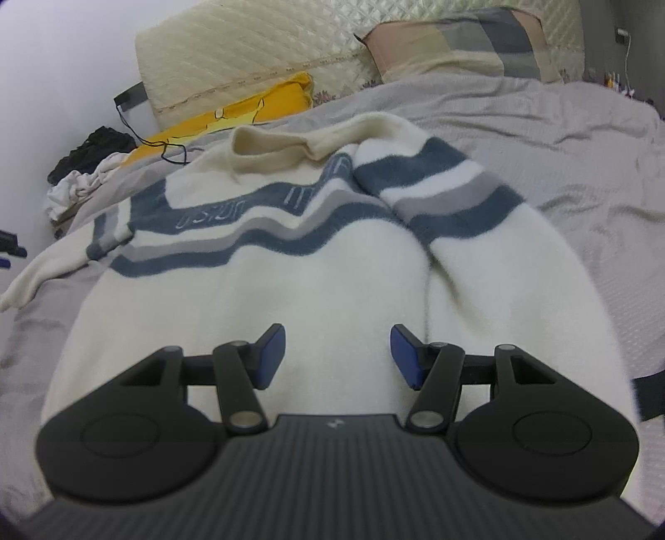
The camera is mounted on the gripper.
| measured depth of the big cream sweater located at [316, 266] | 26.2 cm |
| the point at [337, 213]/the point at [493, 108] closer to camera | the point at [337, 213] |
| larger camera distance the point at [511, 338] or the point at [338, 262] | the point at [338, 262] |
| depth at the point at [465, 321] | 19.1 cm |
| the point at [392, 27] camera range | 76.6 cm |
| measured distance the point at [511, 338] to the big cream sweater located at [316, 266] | 16.4 cm |
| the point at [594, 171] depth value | 33.6 cm |
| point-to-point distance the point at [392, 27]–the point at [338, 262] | 92.2 cm |
